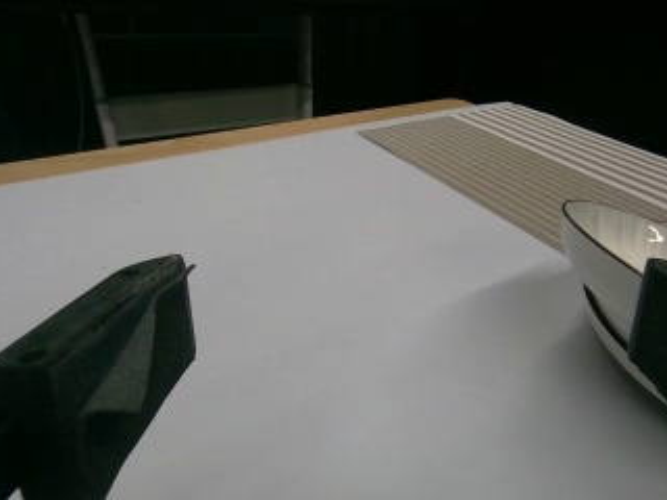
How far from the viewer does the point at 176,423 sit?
0.661ft

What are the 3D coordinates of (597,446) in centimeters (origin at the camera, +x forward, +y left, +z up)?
(19.4, -11.9, -8.9)

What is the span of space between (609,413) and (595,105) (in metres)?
0.872

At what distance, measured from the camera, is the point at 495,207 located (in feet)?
1.250

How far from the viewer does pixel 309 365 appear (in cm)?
23.1

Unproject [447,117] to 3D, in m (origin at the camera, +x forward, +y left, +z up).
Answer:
(0.575, -0.147, 0.171)

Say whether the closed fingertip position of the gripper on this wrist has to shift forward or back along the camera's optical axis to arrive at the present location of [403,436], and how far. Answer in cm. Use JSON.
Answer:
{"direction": "forward", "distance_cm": 8.7}

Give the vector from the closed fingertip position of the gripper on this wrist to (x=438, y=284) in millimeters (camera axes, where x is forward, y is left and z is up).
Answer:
(180, -51, -20)

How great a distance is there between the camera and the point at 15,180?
0.403m

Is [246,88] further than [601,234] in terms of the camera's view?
Yes

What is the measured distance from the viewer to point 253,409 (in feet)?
0.684

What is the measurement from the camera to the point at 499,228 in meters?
0.354

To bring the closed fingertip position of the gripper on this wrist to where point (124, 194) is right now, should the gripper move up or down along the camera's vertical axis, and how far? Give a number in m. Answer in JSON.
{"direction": "up", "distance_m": 0.047}

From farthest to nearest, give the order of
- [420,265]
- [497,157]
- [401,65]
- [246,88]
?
[246,88] → [401,65] → [497,157] → [420,265]

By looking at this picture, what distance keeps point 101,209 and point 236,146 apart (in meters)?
0.158

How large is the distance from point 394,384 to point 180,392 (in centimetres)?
10.2

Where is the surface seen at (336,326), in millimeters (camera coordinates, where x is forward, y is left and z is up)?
(256, -2, -43)

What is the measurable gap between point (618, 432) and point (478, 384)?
0.066 meters

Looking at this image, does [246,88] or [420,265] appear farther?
[246,88]

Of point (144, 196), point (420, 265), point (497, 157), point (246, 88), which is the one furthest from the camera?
point (246, 88)

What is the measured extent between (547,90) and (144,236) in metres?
1.001

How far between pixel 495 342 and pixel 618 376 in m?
0.065

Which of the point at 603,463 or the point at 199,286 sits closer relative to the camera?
the point at 603,463

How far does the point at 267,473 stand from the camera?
0.599 ft

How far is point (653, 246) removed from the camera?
0.266 metres

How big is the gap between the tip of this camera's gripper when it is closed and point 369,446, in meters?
0.117

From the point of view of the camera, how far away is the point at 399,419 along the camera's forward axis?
0.205 m
